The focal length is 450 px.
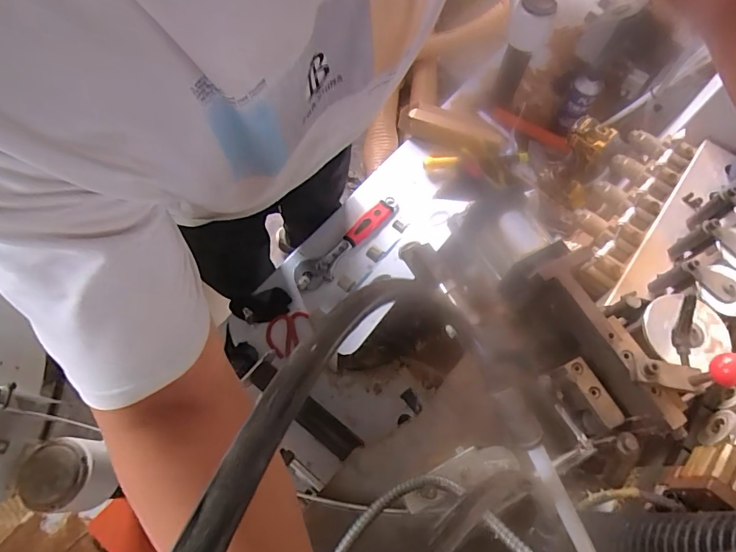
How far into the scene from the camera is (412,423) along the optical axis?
52.3 centimetres

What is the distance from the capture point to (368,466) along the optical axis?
49.6 cm

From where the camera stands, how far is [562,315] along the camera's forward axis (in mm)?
531

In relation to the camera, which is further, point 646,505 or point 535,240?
point 535,240

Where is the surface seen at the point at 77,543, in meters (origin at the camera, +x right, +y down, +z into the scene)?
(-0.457, 0.420, 0.704)

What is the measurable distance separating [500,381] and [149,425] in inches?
15.67

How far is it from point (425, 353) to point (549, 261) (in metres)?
0.362

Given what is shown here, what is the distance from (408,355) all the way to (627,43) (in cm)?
89.8

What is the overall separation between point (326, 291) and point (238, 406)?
56.9 cm

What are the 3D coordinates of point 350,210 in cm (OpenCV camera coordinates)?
(-3.9, -14.8, 101.0)

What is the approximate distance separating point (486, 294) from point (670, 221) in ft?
1.090

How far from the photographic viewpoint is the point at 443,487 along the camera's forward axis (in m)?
0.442

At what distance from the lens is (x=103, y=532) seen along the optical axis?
707mm

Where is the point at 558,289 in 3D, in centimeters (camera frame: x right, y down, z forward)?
(22.8, 1.6, 53.6)

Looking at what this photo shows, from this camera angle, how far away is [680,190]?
70.4 cm

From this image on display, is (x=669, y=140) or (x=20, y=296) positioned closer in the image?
(x=20, y=296)

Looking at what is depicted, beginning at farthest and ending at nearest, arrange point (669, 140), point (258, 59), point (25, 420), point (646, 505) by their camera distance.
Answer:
point (669, 140) > point (25, 420) > point (646, 505) > point (258, 59)

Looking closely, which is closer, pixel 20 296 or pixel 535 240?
pixel 20 296

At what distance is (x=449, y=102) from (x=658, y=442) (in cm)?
91.2

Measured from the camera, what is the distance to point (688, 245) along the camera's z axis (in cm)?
62.9

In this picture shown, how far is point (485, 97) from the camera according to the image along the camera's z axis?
1.145 metres

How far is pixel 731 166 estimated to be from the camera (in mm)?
713

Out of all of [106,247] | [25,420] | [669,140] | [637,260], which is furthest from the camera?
[669,140]
